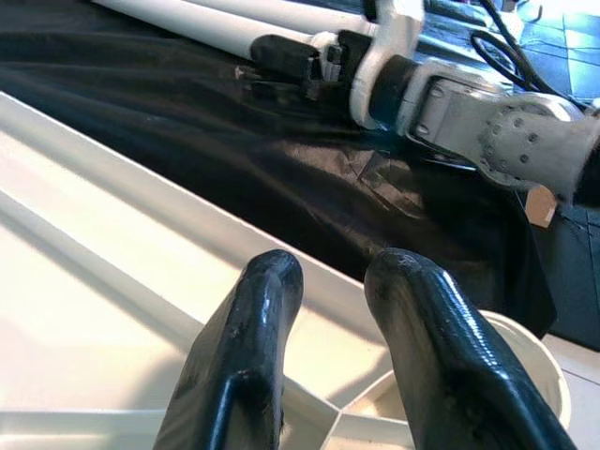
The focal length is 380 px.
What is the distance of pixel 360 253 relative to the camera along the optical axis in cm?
21.5

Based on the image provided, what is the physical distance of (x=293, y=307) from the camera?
0.087 meters

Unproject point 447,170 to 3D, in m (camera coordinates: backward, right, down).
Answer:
(-0.256, 0.098, -0.036)

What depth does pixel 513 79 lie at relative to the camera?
0.282 m

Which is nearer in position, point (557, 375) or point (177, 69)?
point (557, 375)

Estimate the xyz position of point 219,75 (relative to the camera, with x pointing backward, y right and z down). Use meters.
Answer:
(-0.312, -0.067, -0.121)

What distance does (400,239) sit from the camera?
230mm

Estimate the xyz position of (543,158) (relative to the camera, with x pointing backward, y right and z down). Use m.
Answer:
(-0.207, 0.132, -0.035)

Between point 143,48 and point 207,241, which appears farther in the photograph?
point 143,48

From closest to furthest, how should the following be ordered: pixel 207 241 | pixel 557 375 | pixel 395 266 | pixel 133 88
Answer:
pixel 395 266, pixel 557 375, pixel 207 241, pixel 133 88

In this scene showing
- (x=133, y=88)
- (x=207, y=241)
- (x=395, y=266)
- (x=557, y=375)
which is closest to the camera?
(x=395, y=266)

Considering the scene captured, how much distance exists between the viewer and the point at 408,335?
7.4cm

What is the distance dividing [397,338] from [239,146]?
0.195 meters

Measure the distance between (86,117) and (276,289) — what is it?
248mm

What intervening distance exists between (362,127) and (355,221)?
0.275 ft

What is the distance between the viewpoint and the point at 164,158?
25.0 centimetres

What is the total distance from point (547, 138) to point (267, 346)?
0.207m

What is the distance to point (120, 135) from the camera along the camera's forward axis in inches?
10.00

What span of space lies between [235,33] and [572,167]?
0.279 meters

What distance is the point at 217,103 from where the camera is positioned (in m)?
0.288

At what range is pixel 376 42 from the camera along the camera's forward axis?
267 millimetres

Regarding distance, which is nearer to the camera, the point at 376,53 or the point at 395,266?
the point at 395,266

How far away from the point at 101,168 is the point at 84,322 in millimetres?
99
